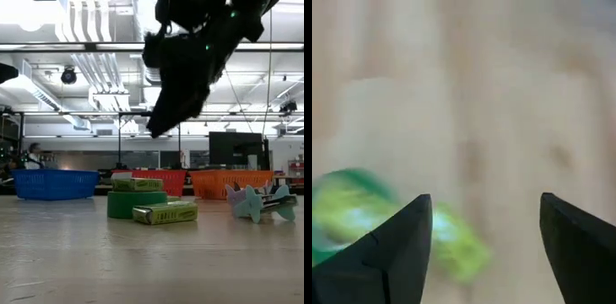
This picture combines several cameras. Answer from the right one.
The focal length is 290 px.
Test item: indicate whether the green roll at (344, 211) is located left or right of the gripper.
left
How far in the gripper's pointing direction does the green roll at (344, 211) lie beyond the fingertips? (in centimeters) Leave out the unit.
5.8
